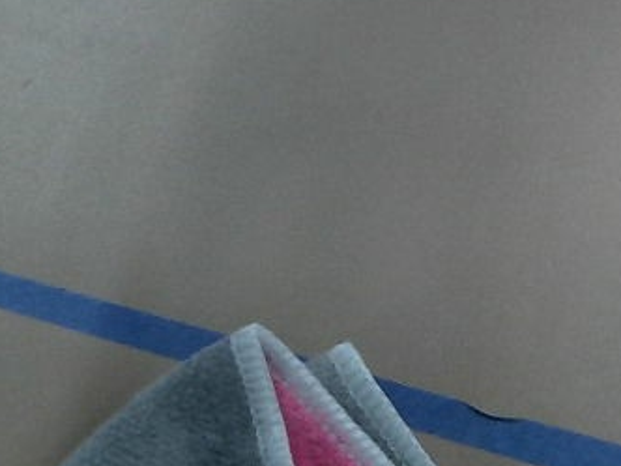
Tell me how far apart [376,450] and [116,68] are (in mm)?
155

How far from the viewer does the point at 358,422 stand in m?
0.203

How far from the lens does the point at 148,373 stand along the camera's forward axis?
0.233 meters

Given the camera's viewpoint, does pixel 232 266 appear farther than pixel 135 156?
No

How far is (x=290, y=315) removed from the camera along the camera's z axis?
230mm

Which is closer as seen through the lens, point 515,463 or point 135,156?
point 515,463

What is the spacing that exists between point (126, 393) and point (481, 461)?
0.312 ft

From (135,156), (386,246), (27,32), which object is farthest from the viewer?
(27,32)

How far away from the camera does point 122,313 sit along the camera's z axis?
243 millimetres

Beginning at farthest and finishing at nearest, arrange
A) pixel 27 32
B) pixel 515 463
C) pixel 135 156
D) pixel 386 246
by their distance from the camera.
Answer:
pixel 27 32, pixel 135 156, pixel 386 246, pixel 515 463

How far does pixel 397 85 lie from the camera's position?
253 mm

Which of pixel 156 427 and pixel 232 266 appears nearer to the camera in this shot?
pixel 156 427

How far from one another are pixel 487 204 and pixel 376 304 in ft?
0.132

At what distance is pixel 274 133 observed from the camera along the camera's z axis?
257 mm

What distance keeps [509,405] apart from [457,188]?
0.062 meters

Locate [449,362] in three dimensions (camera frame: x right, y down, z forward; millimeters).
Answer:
(35, 32, 213)

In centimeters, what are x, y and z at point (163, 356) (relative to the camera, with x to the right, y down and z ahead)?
(-3.9, 3.3, 23.4)

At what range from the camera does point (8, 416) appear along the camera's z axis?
0.782 feet

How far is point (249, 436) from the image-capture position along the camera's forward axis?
0.205 metres

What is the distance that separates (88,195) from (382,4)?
105mm

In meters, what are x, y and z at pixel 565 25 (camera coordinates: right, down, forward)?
(0.074, -0.060, 0.247)

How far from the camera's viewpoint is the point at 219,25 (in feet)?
0.917

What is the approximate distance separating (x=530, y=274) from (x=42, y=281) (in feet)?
0.449
